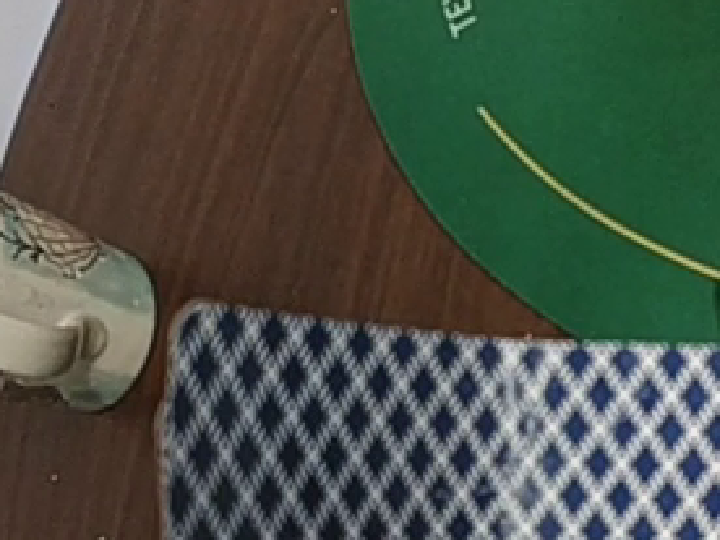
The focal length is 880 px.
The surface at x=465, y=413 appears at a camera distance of 6.8 cm.
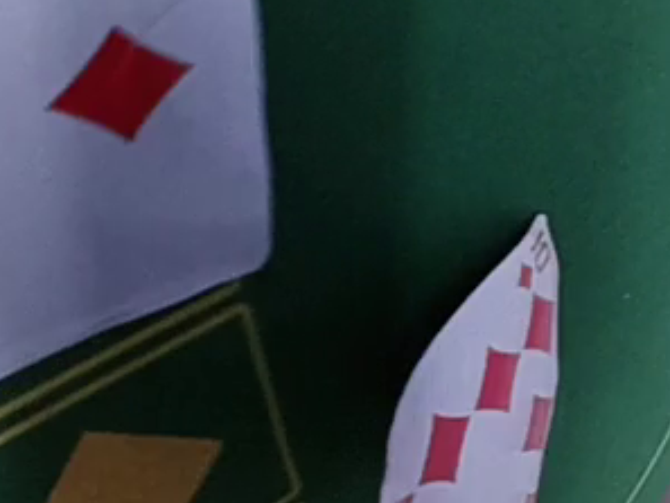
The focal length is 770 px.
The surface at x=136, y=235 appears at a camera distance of 8.5 cm.
